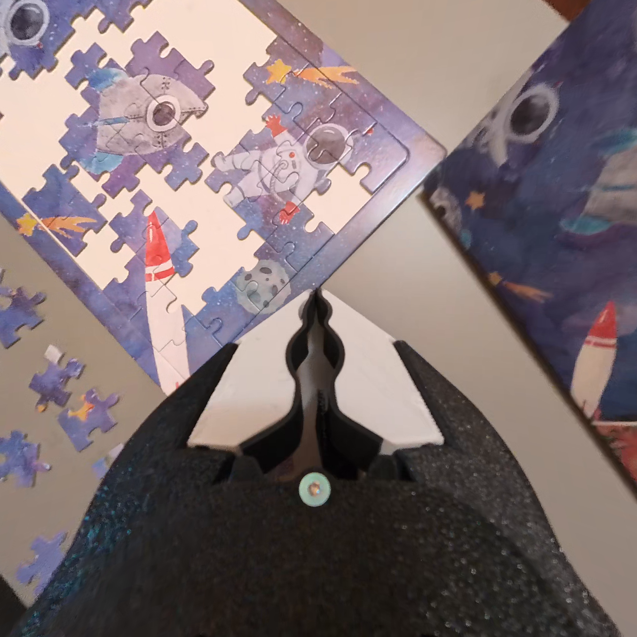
> I wonder if point (52, 52) is further away from the camera than point (521, 27).
A. Yes
B. No
A
> I wonder if point (528, 49) is further away from the camera than point (262, 356).
A. No
B. Yes
B
> I wonder if point (137, 401) is further away from the camera than point (348, 626).
A. Yes
B. No
A
> At what distance from the camera does point (387, 294) appear?
A. 2.1 centimeters
B. 7.8 centimeters
C. 4.0 centimeters
D. 15.1 centimeters
D
> What is the true 3D distance from point (52, 52) to point (262, 356)?
A. 25.7 centimeters
B. 47.3 centimeters
A
